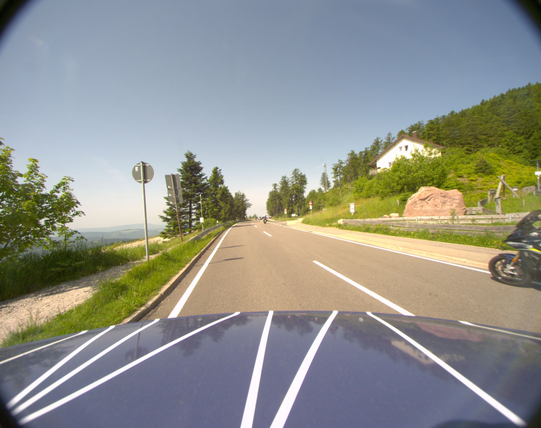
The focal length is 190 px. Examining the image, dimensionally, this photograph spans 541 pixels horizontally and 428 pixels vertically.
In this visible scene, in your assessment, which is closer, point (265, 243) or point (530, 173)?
point (265, 243)

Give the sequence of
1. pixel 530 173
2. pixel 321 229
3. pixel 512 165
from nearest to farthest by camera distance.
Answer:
pixel 321 229 → pixel 530 173 → pixel 512 165

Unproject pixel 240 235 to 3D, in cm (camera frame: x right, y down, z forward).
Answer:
(-266, 166, 1648)

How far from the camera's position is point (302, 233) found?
618 inches

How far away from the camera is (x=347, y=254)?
24.7ft

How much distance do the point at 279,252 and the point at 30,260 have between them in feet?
25.0

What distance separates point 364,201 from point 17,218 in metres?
27.5

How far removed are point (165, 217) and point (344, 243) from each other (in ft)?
76.4

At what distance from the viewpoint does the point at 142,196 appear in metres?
5.28

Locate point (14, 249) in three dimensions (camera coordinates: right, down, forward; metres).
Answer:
(-7.70, 0.99, 5.70)

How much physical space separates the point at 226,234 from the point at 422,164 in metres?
20.3

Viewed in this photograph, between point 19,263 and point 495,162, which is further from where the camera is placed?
point 495,162

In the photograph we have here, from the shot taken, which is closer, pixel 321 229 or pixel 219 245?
pixel 219 245

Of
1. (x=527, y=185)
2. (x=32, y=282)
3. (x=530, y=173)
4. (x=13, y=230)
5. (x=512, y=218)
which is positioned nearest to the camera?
(x=13, y=230)

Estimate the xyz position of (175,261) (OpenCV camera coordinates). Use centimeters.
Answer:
(-311, 147, 615)

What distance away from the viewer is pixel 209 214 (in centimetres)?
3785

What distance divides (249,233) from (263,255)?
973 centimetres

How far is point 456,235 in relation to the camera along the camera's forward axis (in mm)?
7483

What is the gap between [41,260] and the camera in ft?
17.9

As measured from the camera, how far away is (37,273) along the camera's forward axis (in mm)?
5276

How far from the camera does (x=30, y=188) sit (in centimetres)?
544

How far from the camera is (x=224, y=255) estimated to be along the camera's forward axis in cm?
828

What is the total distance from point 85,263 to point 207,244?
504 cm
